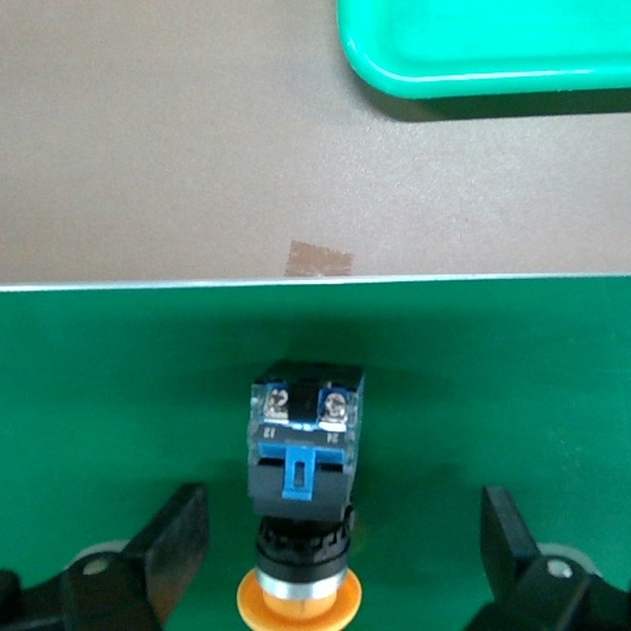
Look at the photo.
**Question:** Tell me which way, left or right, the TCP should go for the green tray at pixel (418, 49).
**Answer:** right

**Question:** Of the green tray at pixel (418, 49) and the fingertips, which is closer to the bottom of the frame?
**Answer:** the fingertips

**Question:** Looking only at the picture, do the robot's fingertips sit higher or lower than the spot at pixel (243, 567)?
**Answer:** higher

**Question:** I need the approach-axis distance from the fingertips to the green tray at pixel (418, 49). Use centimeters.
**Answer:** 7.7 cm

